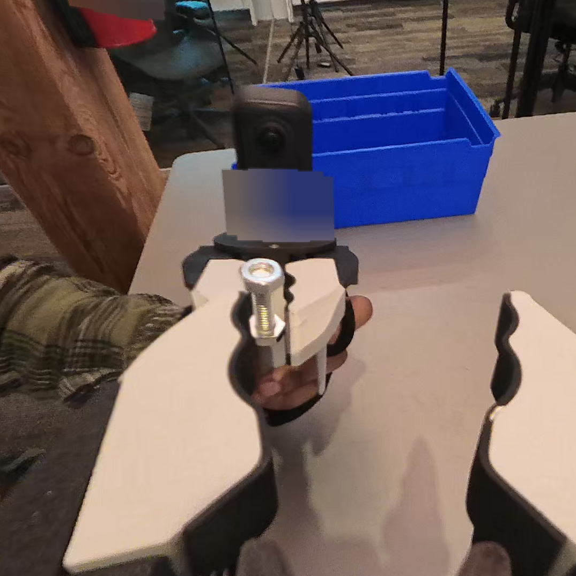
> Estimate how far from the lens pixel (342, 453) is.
31.9 cm
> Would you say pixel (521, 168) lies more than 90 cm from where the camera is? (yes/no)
no
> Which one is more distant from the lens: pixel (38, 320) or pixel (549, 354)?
pixel (38, 320)
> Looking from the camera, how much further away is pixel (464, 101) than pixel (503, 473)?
47.2 cm
